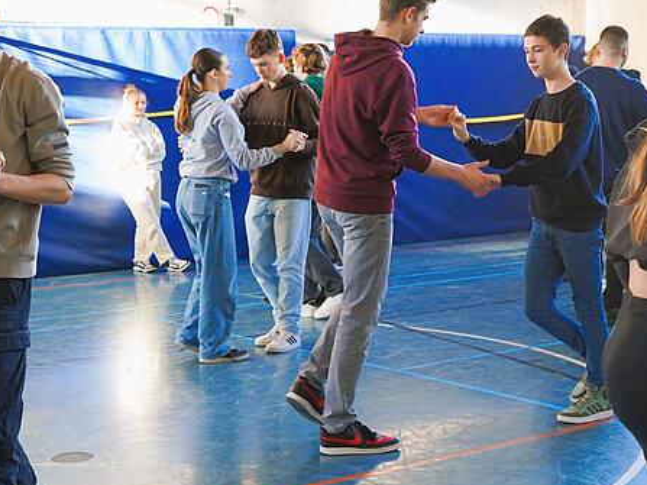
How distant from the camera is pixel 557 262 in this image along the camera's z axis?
573 cm

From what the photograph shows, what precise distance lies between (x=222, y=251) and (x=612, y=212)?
171 inches

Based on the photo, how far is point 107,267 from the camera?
11.2 metres

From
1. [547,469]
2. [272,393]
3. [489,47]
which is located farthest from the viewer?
[489,47]

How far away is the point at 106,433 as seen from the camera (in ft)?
18.6

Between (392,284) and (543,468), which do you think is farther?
(392,284)

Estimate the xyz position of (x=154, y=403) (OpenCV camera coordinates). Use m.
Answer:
(-0.85, 0.81, 6.20)

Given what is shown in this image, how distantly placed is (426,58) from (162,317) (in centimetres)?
543

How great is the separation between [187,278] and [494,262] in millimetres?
2868

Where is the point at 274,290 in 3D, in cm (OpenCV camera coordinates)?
(-30, 29, 749)

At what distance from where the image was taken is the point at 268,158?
7.10 meters

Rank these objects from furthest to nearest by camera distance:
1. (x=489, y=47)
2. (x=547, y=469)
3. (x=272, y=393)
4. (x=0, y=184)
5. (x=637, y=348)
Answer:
(x=489, y=47), (x=272, y=393), (x=547, y=469), (x=0, y=184), (x=637, y=348)

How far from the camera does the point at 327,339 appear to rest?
5.44 m

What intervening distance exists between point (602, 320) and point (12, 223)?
3.03 m

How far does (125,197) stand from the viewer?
11.2m

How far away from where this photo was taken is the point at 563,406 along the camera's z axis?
5964 mm

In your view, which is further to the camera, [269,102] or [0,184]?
[269,102]

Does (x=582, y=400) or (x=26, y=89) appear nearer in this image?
(x=26, y=89)

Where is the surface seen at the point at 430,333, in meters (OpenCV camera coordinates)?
(0.69, 0.59, 7.85)

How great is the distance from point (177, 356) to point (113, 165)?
4262 millimetres

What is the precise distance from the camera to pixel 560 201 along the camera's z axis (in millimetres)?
5574

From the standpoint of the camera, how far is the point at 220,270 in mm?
7126

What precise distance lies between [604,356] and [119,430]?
10.7 ft
